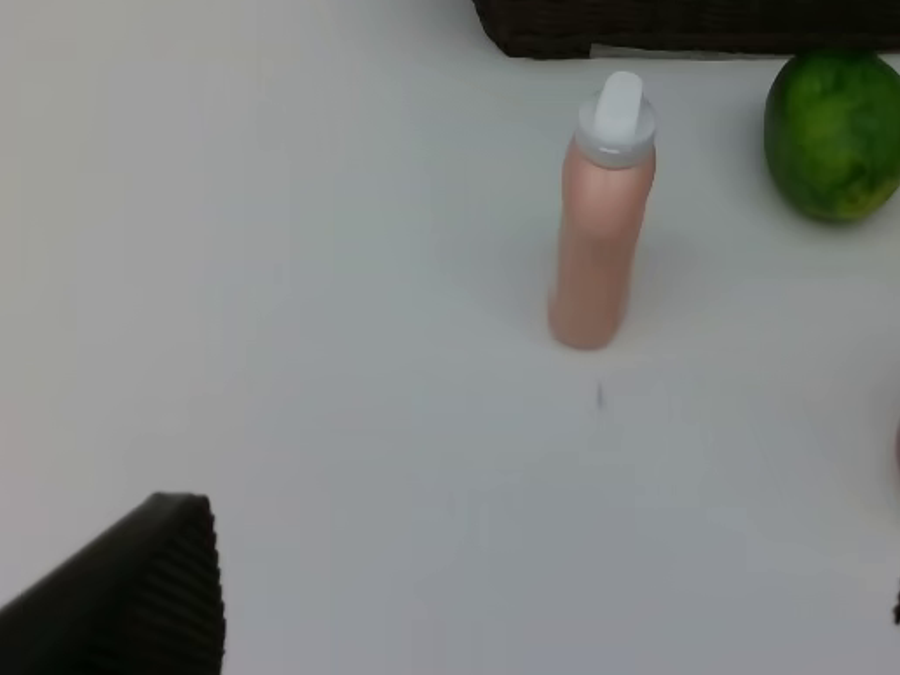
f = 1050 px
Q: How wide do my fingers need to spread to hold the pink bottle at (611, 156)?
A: About 2.9 centimeters, judging by the image.
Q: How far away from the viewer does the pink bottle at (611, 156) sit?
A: 35.0 centimeters or so.
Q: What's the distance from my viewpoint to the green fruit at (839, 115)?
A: It's roughly 44.4 centimeters from the lens.
